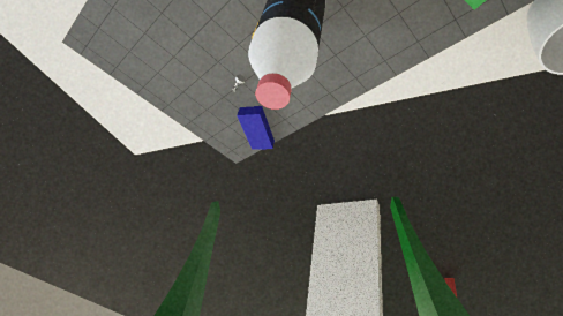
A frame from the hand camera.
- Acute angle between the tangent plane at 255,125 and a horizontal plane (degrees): 1°
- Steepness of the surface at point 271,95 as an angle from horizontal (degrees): 0°
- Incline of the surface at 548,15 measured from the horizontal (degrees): 86°
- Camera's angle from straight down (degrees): 52°
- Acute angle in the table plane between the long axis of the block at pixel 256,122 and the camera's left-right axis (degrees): 76°
